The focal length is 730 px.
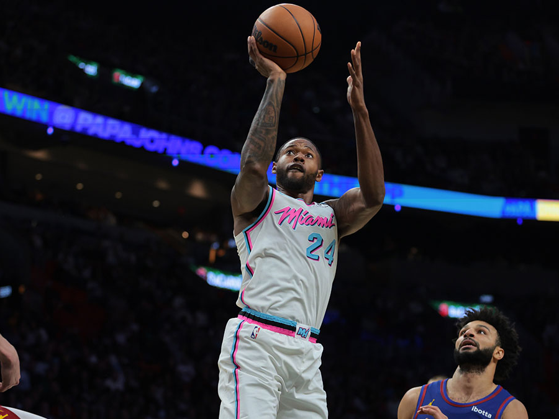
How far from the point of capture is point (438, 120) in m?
27.9

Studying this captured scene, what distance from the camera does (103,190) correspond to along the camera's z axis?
21.7m

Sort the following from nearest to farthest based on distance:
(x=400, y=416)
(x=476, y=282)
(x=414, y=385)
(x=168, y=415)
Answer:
(x=400, y=416), (x=168, y=415), (x=414, y=385), (x=476, y=282)

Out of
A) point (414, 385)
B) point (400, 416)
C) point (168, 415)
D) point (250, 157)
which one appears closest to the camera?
point (250, 157)

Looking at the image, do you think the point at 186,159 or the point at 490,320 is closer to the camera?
the point at 490,320

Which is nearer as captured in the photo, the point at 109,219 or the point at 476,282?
the point at 109,219

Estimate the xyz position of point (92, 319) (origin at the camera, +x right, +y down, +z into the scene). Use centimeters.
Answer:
(-383, 226, 1496)

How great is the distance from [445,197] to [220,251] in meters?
7.07

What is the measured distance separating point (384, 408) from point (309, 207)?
504 inches

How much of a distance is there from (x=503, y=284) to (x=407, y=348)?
8.19 meters

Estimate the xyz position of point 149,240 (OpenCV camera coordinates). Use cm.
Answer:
(-349, 84, 1967)

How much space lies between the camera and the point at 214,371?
14.8m

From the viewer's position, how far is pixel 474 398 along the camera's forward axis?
4.34 m

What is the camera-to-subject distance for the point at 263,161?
3.53 metres

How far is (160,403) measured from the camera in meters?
13.2

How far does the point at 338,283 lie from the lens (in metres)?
21.4

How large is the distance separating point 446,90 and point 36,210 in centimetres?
1594

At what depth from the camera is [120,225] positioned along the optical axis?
21.8 m

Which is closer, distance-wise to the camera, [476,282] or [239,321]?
[239,321]

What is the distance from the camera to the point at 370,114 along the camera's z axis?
25.5 m

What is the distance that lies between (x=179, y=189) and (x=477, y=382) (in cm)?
1806

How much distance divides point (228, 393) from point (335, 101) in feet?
74.7

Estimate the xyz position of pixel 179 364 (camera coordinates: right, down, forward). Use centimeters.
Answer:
(-203, 313, 1478)
